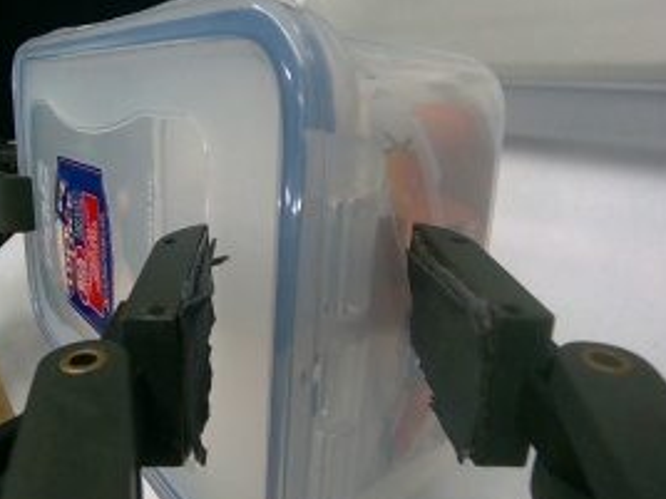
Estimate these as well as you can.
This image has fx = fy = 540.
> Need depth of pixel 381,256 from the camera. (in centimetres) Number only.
9.6
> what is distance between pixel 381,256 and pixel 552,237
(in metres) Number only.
0.139
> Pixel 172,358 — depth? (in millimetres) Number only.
70
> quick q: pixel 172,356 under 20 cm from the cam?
yes
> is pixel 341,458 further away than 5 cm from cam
yes
